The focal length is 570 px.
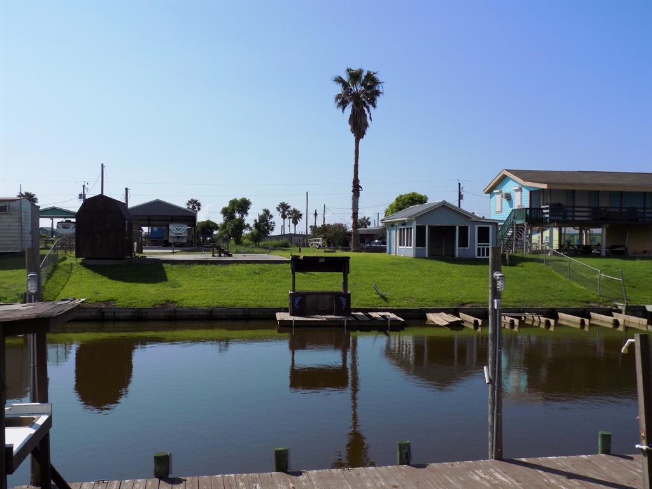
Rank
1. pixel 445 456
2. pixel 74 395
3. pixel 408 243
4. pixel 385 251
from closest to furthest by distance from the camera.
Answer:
pixel 445 456 → pixel 74 395 → pixel 408 243 → pixel 385 251

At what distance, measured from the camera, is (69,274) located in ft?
96.9

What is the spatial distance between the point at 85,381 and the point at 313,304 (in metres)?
11.3

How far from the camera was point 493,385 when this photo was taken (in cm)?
862

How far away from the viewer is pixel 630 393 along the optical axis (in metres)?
13.6

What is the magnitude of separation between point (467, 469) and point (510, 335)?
15.0 meters

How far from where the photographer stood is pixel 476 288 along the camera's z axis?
29781 millimetres

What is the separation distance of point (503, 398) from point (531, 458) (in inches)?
200

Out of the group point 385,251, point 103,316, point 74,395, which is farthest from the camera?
point 385,251

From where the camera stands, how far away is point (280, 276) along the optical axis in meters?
30.8

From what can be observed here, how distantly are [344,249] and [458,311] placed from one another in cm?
2868

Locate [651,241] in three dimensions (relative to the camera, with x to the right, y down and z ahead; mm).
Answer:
(24329, -214, 42625)

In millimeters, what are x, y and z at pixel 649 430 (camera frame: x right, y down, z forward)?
(3130, 1798, 5527)

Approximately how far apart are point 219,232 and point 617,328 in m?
52.5

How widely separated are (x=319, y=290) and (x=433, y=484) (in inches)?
854

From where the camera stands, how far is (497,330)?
8531 millimetres

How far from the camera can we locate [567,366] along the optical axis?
16.4m

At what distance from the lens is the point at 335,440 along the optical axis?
1005 centimetres

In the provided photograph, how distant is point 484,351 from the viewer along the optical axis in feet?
61.2

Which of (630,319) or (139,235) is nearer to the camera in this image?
(630,319)

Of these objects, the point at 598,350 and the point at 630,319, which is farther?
the point at 630,319

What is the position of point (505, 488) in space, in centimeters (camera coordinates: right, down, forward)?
(225, 306, 715)

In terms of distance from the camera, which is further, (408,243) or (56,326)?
(408,243)
